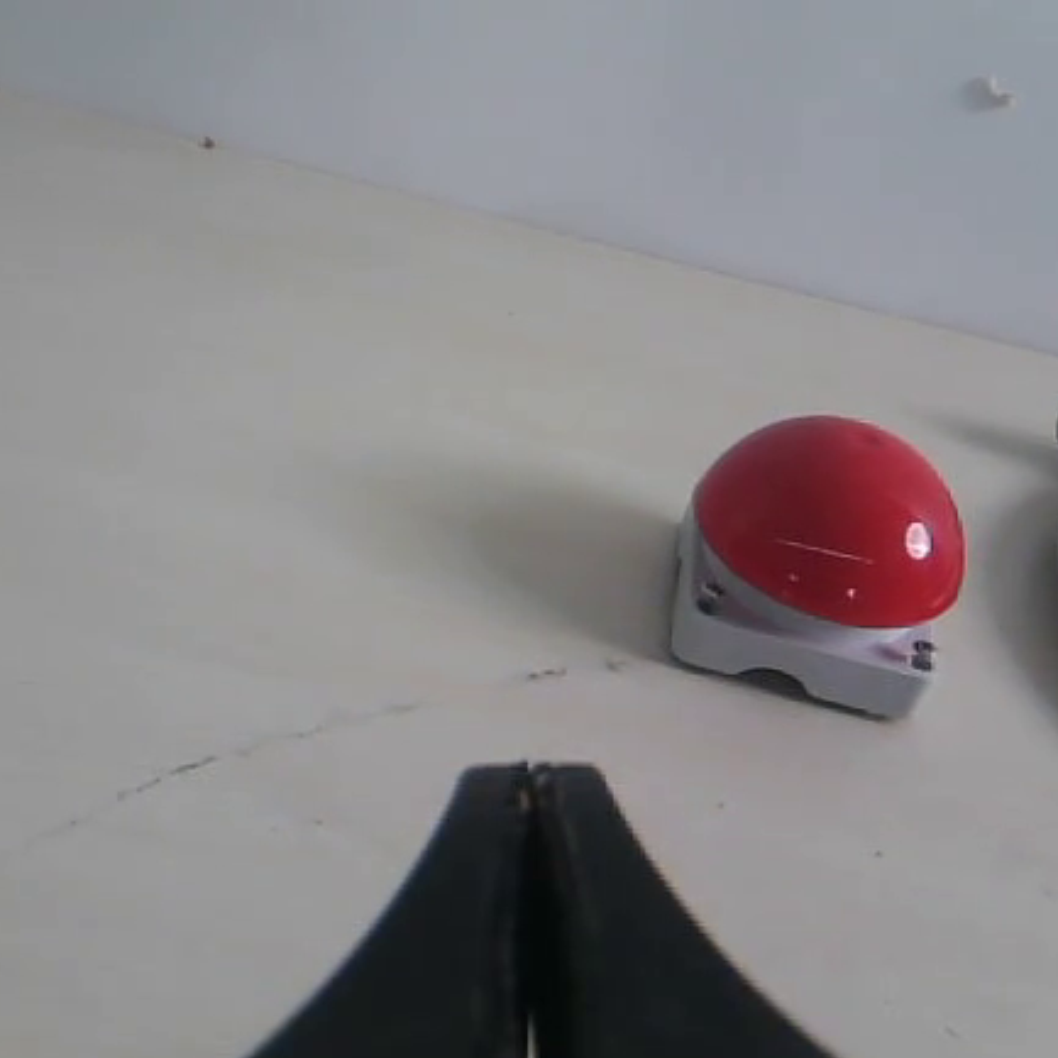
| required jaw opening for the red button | 87 millimeters |
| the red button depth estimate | 380 millimeters |
